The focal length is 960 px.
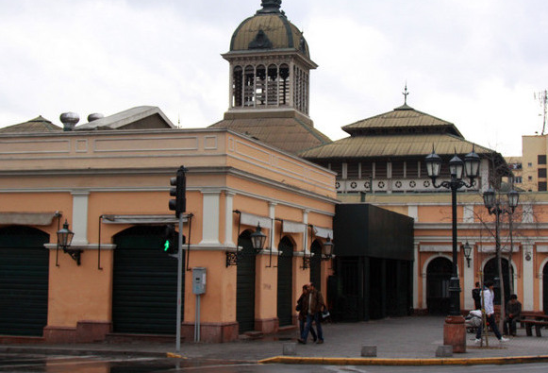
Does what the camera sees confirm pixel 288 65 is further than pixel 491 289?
Yes

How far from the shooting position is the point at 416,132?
57632 millimetres

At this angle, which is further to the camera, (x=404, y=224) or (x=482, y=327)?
(x=404, y=224)

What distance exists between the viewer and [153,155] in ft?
83.0

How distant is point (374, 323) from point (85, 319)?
12672 millimetres

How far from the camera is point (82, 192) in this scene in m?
25.5

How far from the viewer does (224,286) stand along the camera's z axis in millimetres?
24645

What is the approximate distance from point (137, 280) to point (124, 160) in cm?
321

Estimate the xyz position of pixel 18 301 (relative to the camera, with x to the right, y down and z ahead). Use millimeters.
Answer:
(-6983, 3142, 26319)

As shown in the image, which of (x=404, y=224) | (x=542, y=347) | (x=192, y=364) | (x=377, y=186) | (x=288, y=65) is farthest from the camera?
(x=288, y=65)

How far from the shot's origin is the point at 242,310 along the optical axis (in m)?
26.6

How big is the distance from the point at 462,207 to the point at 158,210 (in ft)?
73.4

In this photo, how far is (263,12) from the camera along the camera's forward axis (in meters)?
73.8

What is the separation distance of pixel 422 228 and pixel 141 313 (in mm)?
21492

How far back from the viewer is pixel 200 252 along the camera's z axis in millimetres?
24785

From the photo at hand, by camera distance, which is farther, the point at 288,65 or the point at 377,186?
the point at 288,65

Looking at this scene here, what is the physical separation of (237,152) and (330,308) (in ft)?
36.0

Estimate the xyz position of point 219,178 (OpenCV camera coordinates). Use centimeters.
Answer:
(-141, -22, 2469)

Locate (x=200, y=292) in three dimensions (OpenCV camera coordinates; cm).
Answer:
(-185, 266, 2424)

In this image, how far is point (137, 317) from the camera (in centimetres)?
2536

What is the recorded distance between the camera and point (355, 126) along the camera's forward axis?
58.3 meters

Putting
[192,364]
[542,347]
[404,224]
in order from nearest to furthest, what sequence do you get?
[192,364] → [542,347] → [404,224]

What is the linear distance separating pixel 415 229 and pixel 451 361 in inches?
948
